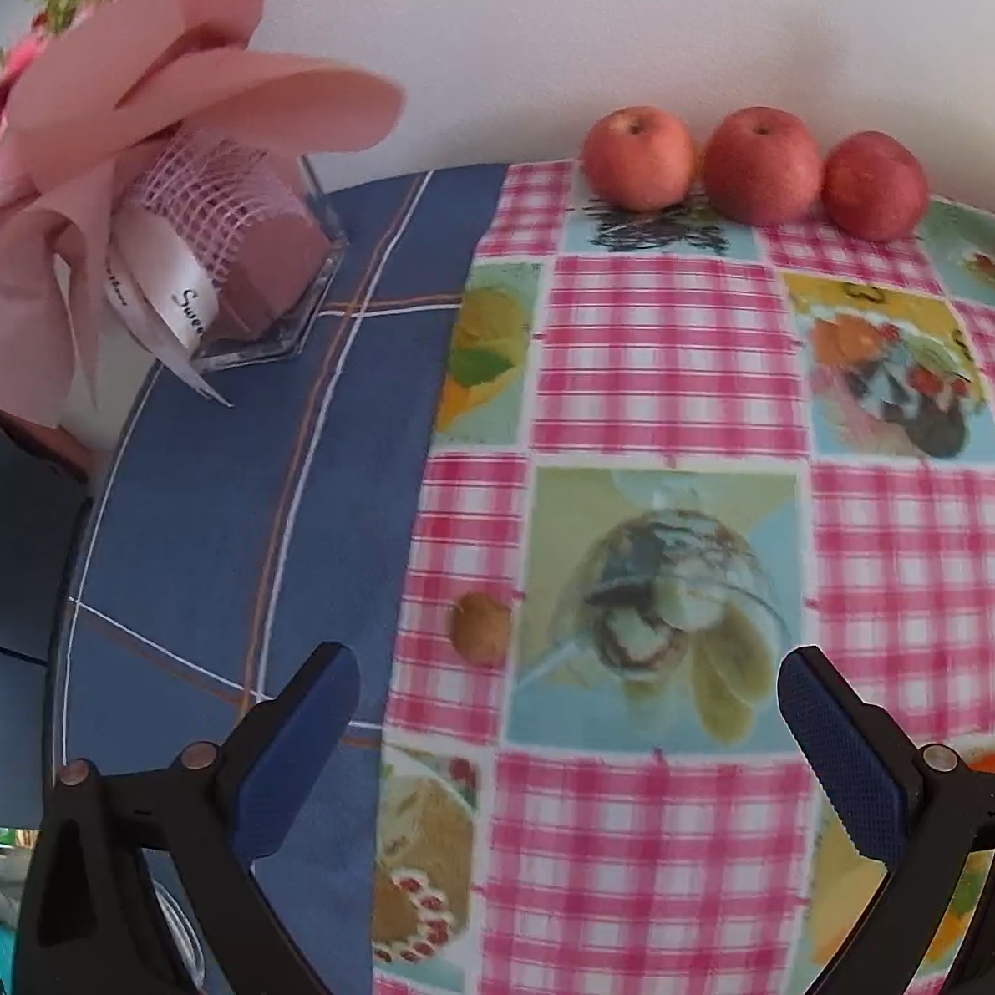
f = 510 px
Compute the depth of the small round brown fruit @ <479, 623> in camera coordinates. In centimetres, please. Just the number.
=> 17.8
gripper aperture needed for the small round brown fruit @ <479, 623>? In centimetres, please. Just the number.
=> 2.2
